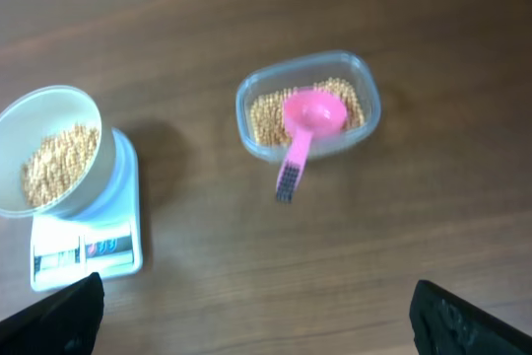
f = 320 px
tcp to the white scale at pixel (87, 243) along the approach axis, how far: 0.265m.
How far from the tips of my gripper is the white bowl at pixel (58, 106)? 0.443m.
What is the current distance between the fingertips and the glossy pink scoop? 0.338m.
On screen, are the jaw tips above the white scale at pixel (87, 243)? No.
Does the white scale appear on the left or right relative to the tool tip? Left.
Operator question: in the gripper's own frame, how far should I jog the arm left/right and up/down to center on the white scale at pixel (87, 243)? Left: 0.223m; down: 0.177m.
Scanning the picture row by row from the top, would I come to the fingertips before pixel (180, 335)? Yes.
